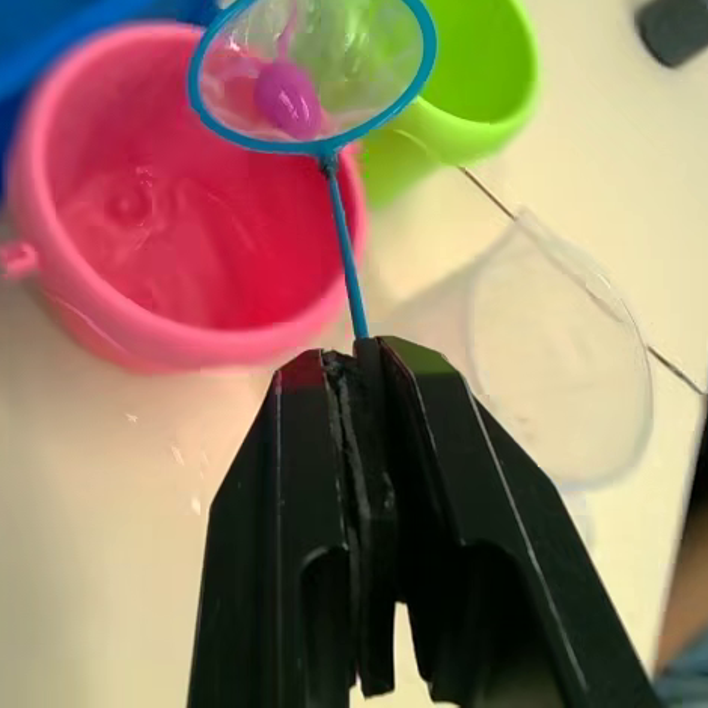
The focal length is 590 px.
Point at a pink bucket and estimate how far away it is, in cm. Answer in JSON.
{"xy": [181, 249], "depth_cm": 25.4}
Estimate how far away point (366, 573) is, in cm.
6.2
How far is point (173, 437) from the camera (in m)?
0.250
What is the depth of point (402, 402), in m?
0.072
